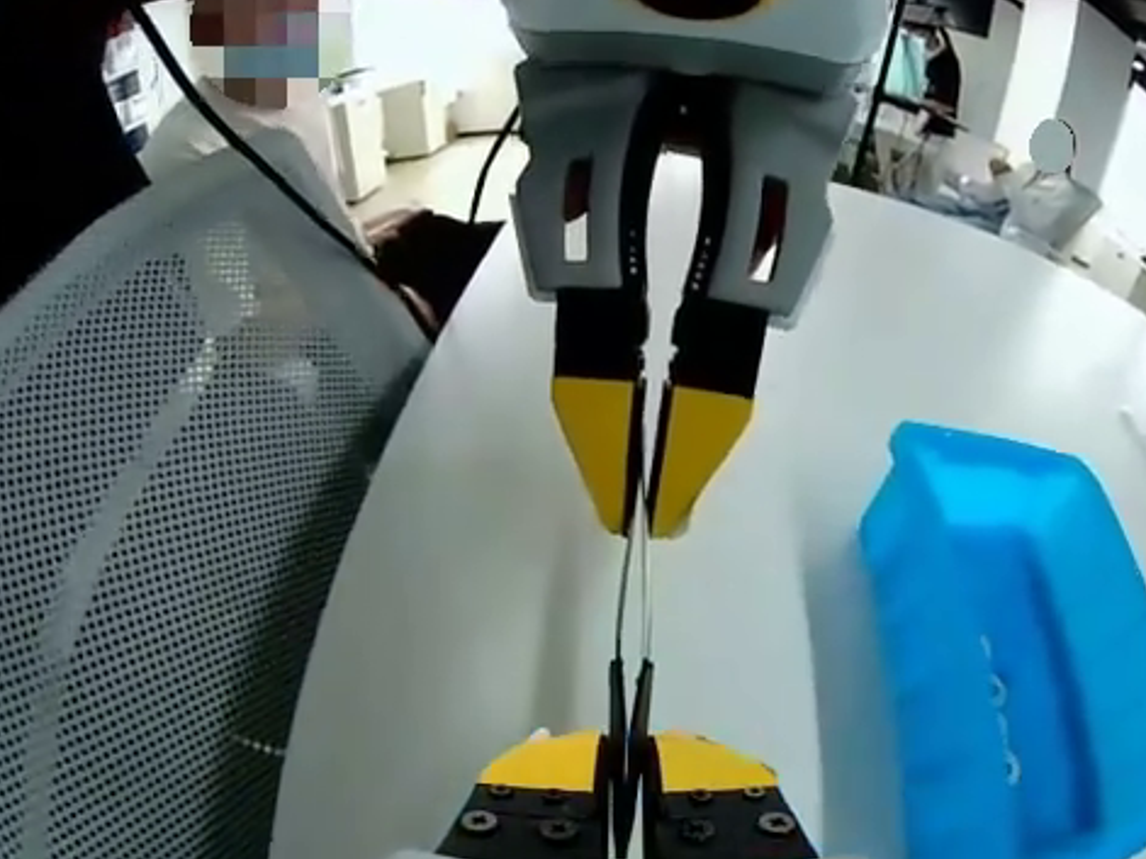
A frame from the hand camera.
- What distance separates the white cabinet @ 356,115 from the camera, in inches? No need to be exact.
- 80 inches
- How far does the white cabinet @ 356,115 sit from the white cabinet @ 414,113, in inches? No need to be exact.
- 30 inches
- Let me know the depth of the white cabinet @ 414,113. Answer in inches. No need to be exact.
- 104 inches
